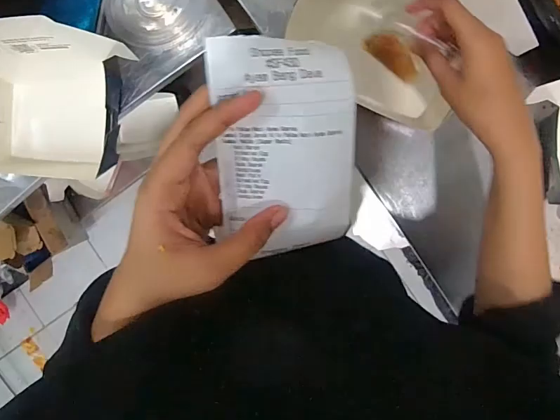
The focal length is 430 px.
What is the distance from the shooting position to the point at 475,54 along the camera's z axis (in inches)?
10.93

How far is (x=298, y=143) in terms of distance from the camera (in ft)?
0.773

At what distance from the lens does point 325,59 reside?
0.221 meters

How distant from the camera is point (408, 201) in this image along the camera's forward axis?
499 millimetres

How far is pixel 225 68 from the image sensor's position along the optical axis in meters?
0.209

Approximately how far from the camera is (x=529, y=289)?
0.317m

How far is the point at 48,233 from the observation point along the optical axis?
3.490 feet
